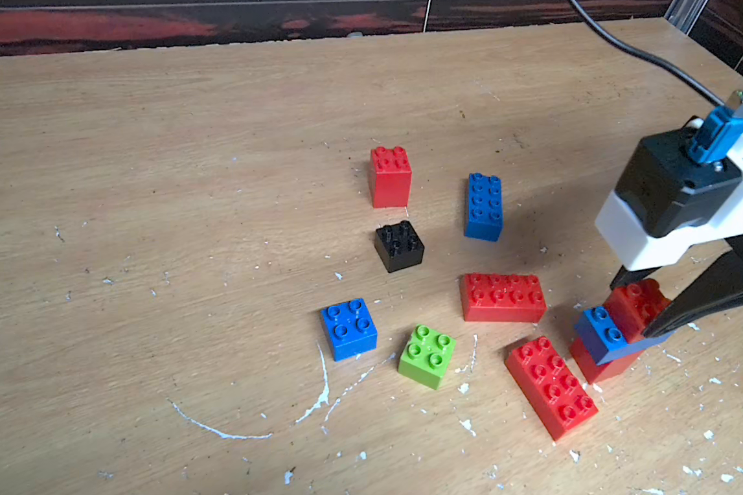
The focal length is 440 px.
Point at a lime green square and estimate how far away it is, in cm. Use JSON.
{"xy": [427, 354], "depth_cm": 30.4}
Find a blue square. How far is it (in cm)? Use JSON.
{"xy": [345, 318], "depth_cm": 30.8}
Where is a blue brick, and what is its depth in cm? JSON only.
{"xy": [483, 227], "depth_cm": 38.9}
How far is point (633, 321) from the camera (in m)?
0.28
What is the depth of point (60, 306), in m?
0.30
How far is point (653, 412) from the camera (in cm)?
32.9
